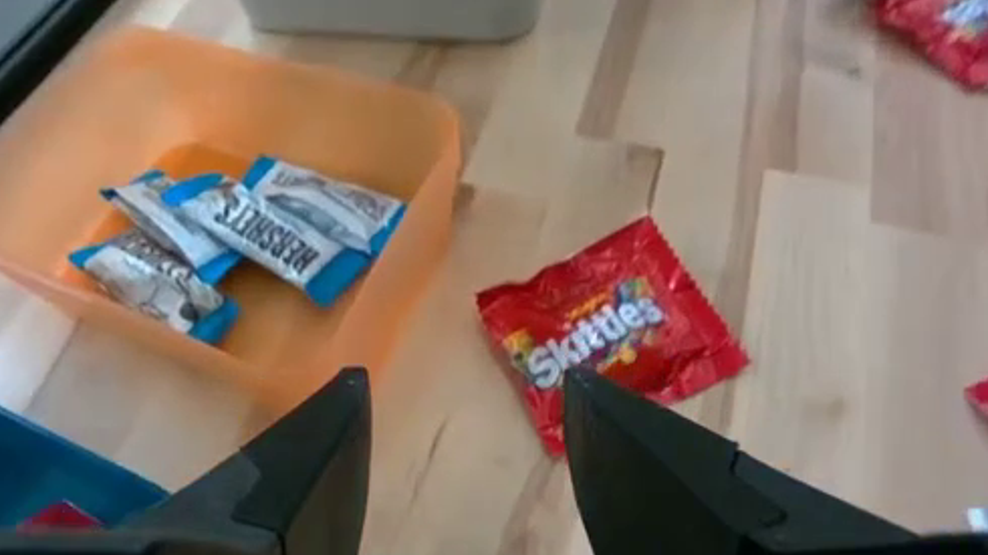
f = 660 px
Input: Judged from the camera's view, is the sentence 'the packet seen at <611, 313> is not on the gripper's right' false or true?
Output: false
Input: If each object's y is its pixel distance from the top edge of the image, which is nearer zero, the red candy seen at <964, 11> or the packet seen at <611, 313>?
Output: the red candy
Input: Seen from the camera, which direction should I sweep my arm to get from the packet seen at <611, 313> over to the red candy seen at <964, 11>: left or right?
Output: right
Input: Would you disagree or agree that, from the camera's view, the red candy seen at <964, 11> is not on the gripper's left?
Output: agree
